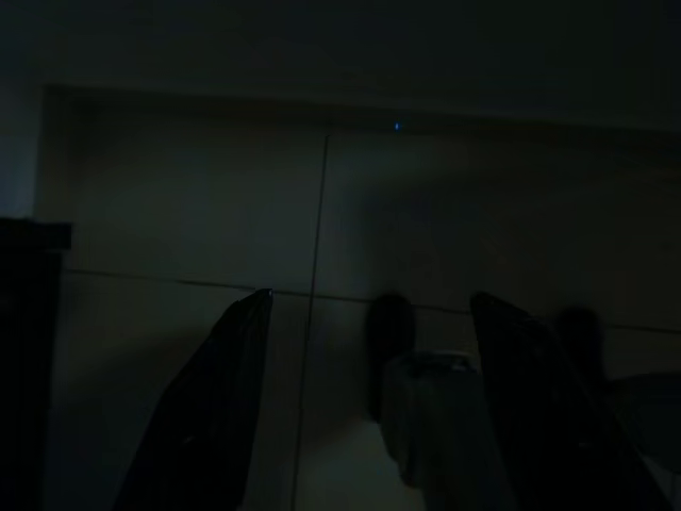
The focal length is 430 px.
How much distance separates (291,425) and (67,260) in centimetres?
46.4

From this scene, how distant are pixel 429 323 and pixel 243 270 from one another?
297mm

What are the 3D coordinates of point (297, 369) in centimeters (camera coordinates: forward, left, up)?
(64.7, 6.8, -17.4)

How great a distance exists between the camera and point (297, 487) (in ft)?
2.098

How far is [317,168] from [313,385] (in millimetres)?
334

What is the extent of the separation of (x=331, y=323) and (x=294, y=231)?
5.98 inches

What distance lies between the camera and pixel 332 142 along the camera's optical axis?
67.4 centimetres

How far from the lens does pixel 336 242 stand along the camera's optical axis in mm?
659

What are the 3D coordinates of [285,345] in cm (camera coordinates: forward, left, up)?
(65.0, 8.6, -13.8)

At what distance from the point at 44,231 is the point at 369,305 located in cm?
48.0

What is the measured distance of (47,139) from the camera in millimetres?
601

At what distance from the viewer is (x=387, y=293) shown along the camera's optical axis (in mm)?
653

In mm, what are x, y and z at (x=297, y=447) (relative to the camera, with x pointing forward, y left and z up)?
(642, 68, -291)

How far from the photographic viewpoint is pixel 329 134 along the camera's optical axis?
67.5 centimetres

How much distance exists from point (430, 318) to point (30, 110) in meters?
0.631

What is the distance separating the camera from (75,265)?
0.713 meters

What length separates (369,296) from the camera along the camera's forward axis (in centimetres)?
65.4

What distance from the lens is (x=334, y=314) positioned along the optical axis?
0.648 meters
